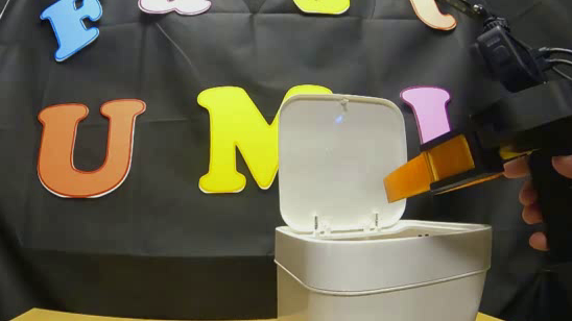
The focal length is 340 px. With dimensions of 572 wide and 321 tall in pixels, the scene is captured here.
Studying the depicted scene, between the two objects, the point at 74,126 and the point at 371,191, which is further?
the point at 74,126

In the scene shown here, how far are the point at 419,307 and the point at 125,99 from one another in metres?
0.803

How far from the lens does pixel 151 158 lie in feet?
2.414

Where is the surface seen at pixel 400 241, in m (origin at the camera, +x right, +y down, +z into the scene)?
(0.086, 0.063, 0.228)

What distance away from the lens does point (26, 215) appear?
2.062 ft

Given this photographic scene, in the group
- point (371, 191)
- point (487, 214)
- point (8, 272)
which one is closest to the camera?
point (371, 191)

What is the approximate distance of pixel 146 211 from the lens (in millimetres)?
699

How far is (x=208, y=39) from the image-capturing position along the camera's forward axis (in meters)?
0.834

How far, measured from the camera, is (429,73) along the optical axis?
912 millimetres

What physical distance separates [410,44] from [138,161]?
0.864 meters

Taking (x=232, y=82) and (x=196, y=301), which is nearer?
(x=196, y=301)

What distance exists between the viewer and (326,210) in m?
0.419

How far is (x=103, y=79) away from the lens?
2.508 ft

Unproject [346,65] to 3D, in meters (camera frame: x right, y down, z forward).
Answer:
(0.176, -0.302, 0.893)

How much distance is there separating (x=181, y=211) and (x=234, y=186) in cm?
13.9

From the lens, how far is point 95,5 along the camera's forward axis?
79.9cm

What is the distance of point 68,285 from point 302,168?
0.654m

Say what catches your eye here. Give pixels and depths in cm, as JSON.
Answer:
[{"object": "white desktop bin", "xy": [383, 304], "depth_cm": 22.0}]
